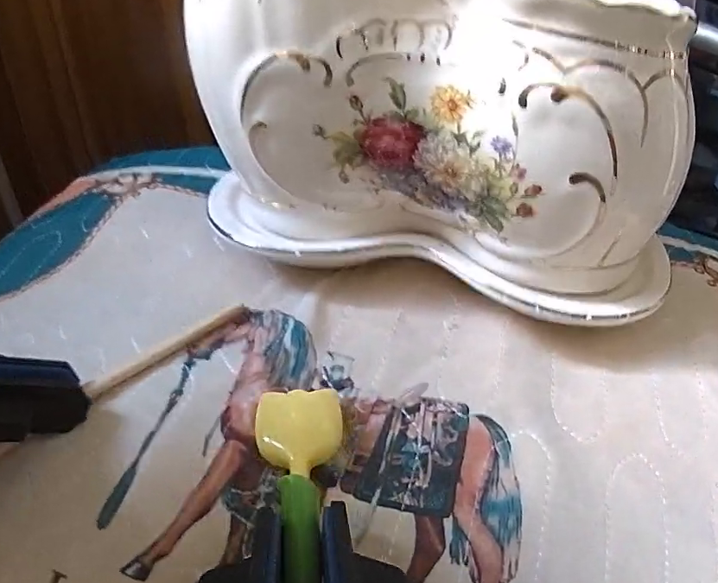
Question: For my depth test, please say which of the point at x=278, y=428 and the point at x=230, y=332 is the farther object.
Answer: the point at x=230, y=332

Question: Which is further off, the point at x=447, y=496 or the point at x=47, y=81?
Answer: the point at x=47, y=81

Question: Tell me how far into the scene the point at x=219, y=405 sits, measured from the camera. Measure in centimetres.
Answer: roughly 15.5 cm

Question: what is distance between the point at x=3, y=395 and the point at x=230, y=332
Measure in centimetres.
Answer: roughly 8.0 cm

